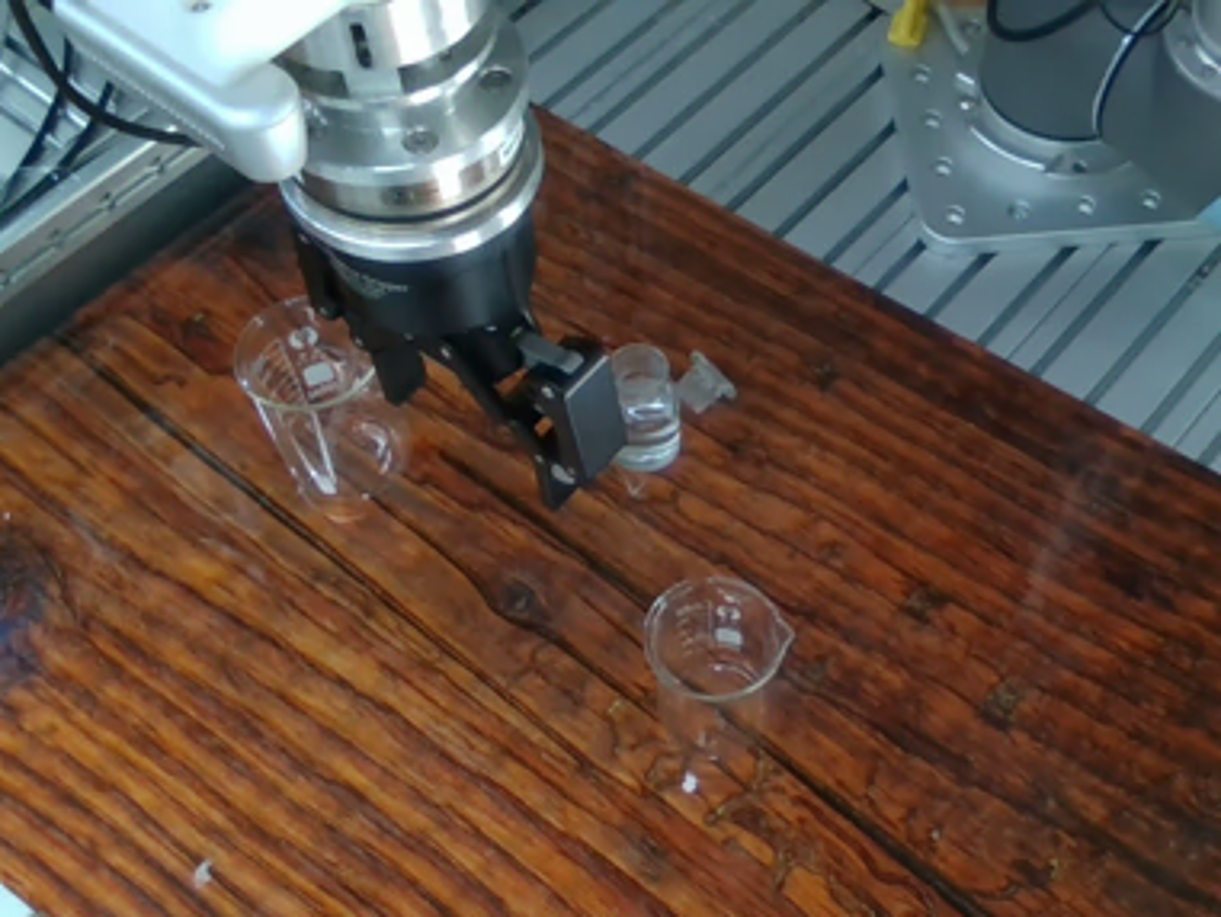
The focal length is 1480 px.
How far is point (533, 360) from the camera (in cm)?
55.1
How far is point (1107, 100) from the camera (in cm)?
91.5
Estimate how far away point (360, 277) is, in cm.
51.4
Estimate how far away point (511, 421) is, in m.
0.58
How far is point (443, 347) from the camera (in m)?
0.56
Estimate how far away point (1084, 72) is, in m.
0.92
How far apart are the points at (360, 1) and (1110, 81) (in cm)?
61.0
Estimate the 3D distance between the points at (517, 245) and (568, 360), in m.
0.04
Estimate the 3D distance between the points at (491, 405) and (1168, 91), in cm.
50.5
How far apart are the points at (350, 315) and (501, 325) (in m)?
0.11
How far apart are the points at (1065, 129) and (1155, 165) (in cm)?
9.0
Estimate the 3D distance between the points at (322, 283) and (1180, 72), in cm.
51.4
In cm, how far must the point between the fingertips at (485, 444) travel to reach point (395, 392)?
4.6
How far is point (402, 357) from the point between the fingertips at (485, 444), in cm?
5.1
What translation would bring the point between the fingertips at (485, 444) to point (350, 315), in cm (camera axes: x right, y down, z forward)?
-5.2, -5.2, -2.6
